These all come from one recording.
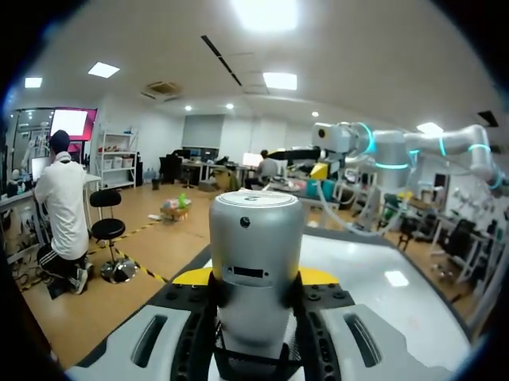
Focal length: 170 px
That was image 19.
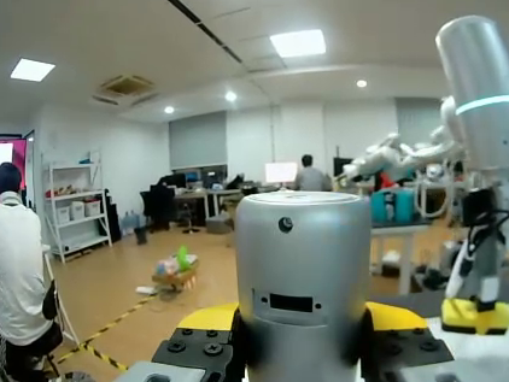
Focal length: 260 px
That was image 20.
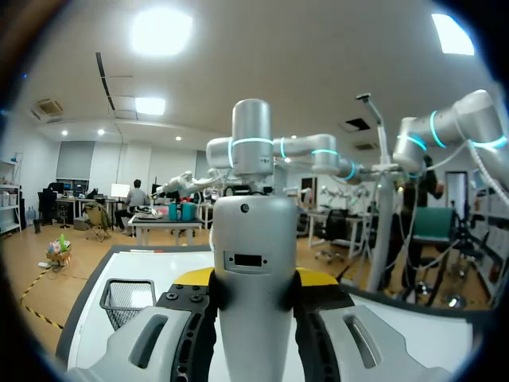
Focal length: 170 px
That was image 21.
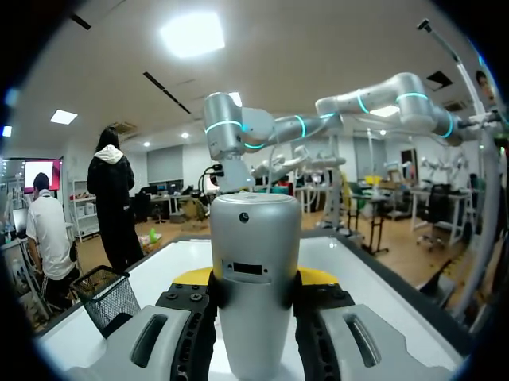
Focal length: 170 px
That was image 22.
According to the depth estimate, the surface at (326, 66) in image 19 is 184.9cm from the camera.
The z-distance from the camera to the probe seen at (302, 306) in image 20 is 7.2cm.
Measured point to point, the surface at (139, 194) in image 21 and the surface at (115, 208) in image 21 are 116.6cm apart.
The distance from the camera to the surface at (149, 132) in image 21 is 337.9cm.
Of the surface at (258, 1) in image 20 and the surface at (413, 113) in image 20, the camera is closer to the surface at (258, 1) in image 20.
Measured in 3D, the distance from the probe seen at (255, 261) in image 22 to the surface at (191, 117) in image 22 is 414.9cm.
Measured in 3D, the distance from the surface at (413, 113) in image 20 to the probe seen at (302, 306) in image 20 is 532.2cm.
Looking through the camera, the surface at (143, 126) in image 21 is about 303.4cm away.
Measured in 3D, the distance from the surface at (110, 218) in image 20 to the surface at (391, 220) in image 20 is 473.2cm.
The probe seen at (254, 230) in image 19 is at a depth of 7.1cm.
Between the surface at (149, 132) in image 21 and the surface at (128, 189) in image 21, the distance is 159.6cm.
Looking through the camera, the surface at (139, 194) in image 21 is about 317.5cm away.
